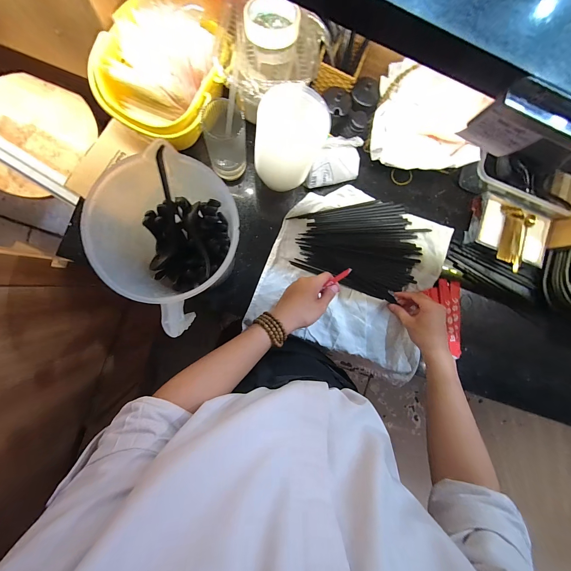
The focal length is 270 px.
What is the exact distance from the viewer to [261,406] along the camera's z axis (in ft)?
0.99

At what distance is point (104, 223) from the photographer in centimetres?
33.1

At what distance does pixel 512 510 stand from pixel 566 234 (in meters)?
0.69

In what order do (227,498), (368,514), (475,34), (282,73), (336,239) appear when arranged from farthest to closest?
1. (336,239)
2. (282,73)
3. (475,34)
4. (368,514)
5. (227,498)

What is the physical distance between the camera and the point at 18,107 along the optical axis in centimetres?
66.3

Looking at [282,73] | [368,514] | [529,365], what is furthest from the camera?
[529,365]

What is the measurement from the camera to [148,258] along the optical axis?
45.0 centimetres

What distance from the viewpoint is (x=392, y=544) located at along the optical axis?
0.22m

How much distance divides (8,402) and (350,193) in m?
0.79

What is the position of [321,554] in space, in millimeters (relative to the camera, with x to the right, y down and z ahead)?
(25, 190, 190)

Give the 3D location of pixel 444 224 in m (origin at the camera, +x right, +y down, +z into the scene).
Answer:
(0.366, -0.140, 0.617)

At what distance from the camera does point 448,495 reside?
36.1cm

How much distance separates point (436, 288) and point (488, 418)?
151.6cm

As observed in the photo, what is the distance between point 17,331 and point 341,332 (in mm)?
595

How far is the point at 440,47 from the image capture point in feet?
0.97

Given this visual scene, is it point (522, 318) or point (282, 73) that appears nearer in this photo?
point (282, 73)

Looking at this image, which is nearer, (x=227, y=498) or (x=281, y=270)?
(x=227, y=498)

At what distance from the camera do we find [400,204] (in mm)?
610

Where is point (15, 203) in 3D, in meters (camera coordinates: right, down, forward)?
(-1.108, -0.338, 1.102)

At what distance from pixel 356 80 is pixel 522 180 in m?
0.44

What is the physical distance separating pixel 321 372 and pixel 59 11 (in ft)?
2.35

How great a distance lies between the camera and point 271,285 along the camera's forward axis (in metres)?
0.56
